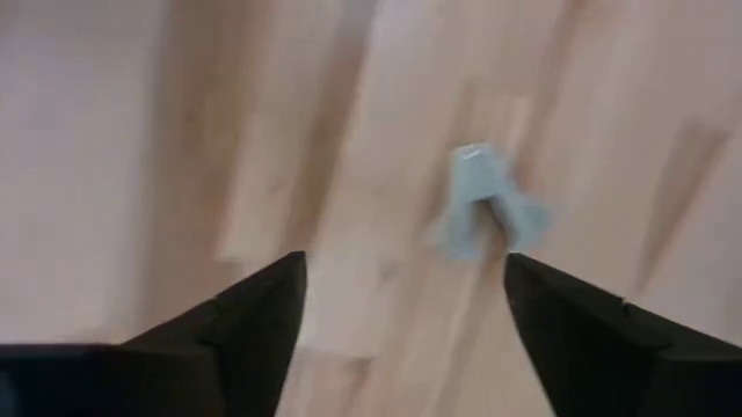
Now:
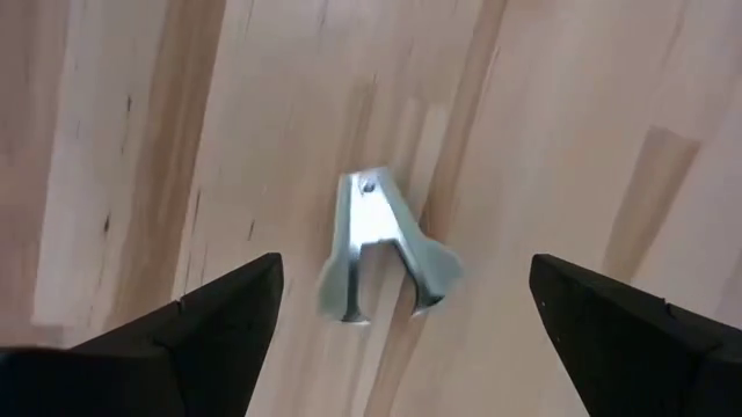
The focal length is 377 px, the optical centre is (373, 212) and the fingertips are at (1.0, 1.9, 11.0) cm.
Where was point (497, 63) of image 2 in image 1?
[570, 69]
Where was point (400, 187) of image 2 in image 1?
[497, 157]
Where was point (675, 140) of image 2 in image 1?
[706, 130]
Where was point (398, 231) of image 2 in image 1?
[498, 189]
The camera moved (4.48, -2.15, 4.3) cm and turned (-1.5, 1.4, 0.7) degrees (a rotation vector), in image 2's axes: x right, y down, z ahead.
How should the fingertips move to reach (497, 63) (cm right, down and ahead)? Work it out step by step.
Match in image 1: (570, 69)
Lens distortion: small
Corrected for the turn = (570, 69) rotated by (1.5, -1.4, -0.7) degrees = (559, 57)
Shift in x = 559 - 497 = 62 px
Pixels from centre = 559 - 373 = 186 px
Depth = (focal length * move right - pixels from centre * move ahead) / shift = (377 * 4.48 - 186 * 4.3) / 62 = (1688.96 - 799.8) / 62 = 889.16 / 62 = 14.3 cm
Right of the camera = (x - centre x) * depth / focal length = (497 - 373) * 14.3 / 377 = 4.7 cm
Down from the camera = (y - centre y) * depth / focal length = (63 - 212) * 14.3 / 377 = -5.7 cm
Offset = (right, down, depth) - fingertips = (4.7, -5.7, 14.3) - (1.0, 1.9, 11.0) = (3.7, -7.6, 3.3) cm
Between the fingers? no
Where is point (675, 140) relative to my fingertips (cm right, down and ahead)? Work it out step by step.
Match in image 1: (706, 130)
Lens distortion: small
Corrected for the turn = (706, 130) rotated by (1.5, -1.4, -0.7) degrees = (691, 117)
Shift in y = 117 - 140 = -23 px
Pixels from centre = 117 - 212 = -95 px
Depth = (focal length * move down - pixels from centre * move ahead) / shift = (377 * (-2.15) - (-95) * 4.3) / (-23) = (-810.55 - (-408.5)) / (-23) = -402.05 / (-23) = 17.5 cm
Right of the camera: about 14.2 cm
Down from the camera: about -3.4 cm
Offset = (right, down, depth) - fingertips = (14.2, -3.4, 17.5) - (1.0, 1.9, 11.0) = (13.2, -5.3, 6.5) cm
Between the fingers? no
